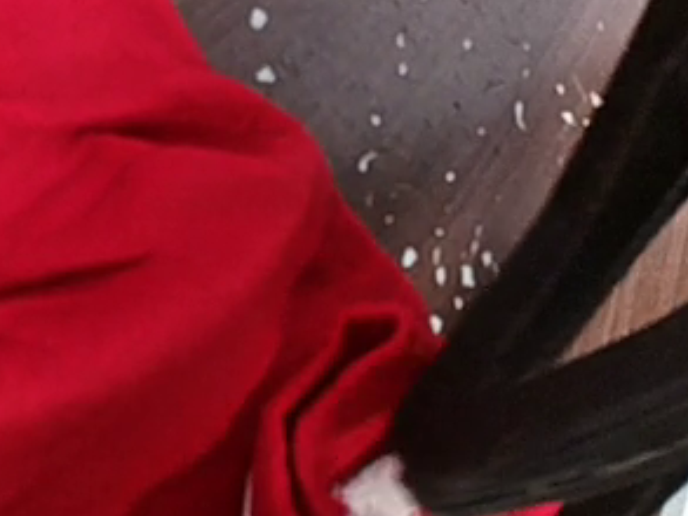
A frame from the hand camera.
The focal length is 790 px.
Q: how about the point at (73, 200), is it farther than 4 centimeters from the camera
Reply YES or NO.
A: YES.
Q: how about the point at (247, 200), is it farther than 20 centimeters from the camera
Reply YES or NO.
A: NO.
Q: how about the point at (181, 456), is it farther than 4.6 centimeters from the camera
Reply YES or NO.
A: YES.
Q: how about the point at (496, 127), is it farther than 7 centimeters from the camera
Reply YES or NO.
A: YES.
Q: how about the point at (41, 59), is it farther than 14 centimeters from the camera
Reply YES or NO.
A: NO.
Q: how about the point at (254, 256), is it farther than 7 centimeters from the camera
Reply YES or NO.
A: YES.
